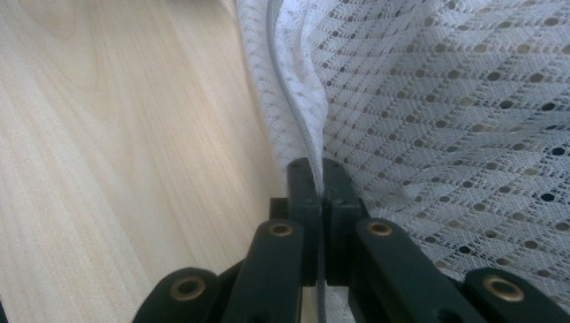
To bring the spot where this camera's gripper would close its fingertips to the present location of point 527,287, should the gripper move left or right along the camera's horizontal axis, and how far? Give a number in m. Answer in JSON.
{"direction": "right", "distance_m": 0.036}

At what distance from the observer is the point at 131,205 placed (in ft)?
0.426

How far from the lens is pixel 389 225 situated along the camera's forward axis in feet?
0.234

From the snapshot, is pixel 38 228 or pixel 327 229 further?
pixel 38 228

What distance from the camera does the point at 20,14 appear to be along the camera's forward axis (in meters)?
0.143

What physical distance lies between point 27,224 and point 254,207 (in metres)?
0.097

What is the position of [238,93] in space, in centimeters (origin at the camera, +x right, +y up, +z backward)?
(-2.3, 3.3, -14.4)

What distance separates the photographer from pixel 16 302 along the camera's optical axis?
4.66 inches

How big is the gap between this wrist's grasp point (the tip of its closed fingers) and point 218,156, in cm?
4.8

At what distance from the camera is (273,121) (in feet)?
0.379

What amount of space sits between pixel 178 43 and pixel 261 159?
72mm

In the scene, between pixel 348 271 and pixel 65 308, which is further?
pixel 65 308

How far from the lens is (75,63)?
140 millimetres

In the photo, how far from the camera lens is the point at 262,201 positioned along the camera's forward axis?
135 millimetres

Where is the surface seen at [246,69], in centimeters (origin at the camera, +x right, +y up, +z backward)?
(-1.9, 4.6, -14.7)

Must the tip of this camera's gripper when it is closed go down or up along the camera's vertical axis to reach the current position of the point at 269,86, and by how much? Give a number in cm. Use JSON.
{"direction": "up", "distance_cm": 3.6}

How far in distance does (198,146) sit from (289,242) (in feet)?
0.283

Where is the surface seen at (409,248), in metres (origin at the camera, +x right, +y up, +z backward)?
(0.027, -0.019, -0.063)

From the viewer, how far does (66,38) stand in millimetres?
143

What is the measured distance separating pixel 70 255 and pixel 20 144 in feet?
0.181

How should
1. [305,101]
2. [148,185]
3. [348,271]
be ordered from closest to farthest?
[348,271] < [305,101] < [148,185]

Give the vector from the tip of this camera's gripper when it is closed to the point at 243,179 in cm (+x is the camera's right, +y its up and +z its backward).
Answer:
(-2.8, -0.2, -2.4)

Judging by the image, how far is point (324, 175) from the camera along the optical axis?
9.3 cm

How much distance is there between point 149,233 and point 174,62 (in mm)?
82

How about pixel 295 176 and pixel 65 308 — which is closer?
pixel 295 176

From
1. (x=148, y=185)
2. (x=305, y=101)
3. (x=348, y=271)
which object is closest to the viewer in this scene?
(x=348, y=271)

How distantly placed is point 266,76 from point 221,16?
5.9 cm
